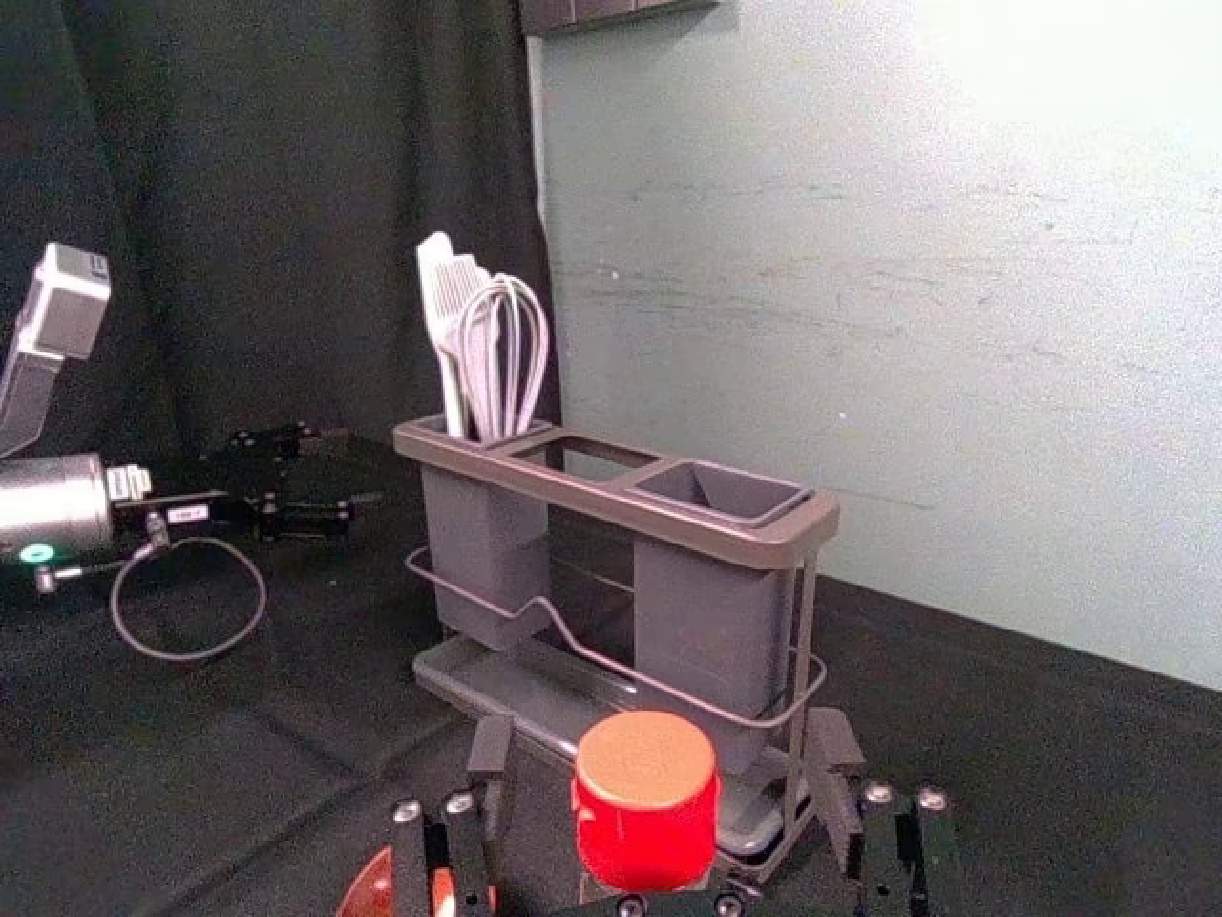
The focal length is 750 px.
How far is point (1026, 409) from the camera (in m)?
0.718
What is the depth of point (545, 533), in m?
0.415
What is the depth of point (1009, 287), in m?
0.698
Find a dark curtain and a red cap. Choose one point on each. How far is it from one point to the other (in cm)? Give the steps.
Dark curtain: pixel (289, 230), depth ≈ 86.0 cm
Red cap: pixel (648, 791), depth ≈ 13.9 cm
Gap in the image plane ≈ 49.8 cm
Depth gap = 86.0 − 13.9 = 72.1 cm
Distance = √(gap in the image plane² + depth gap²) = √(49.8² + 72.1²) = 87.6 cm
